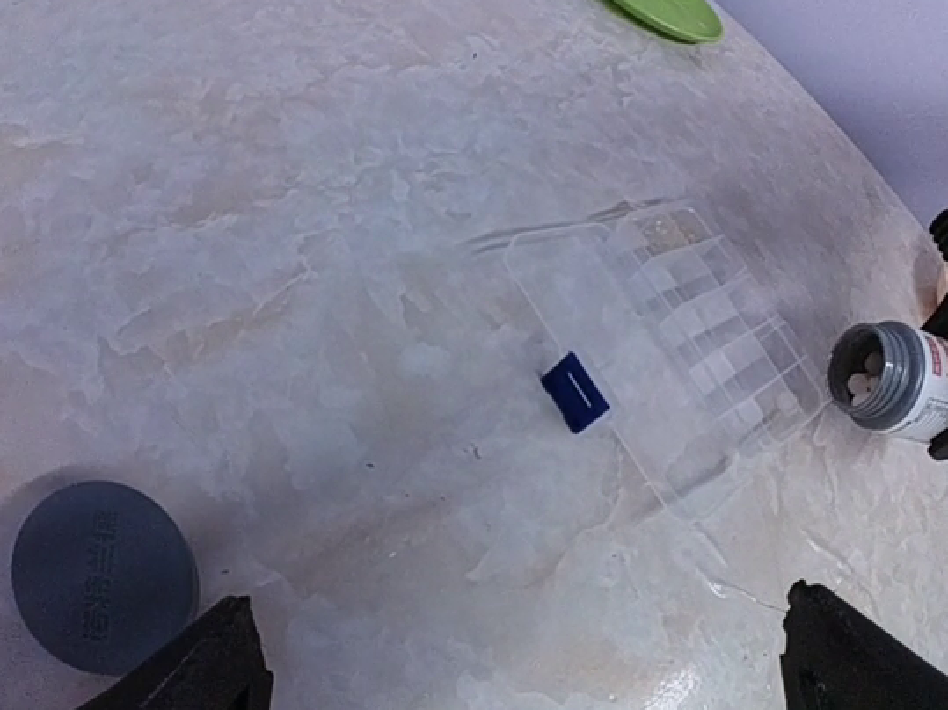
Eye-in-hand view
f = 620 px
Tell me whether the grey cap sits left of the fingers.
yes
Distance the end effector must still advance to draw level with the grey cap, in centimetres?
2.2 cm forward.
